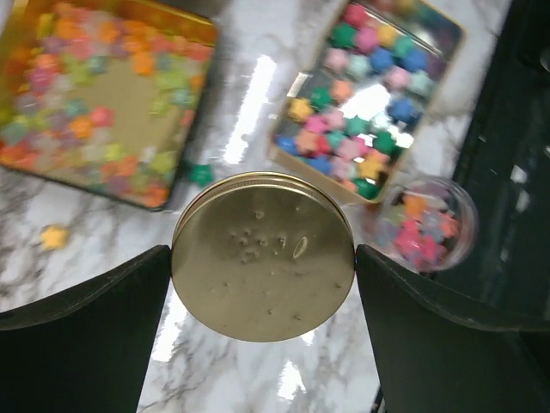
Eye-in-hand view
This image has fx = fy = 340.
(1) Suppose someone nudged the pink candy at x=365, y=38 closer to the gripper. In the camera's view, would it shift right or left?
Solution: Left
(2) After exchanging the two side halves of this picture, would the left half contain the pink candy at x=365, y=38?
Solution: Yes
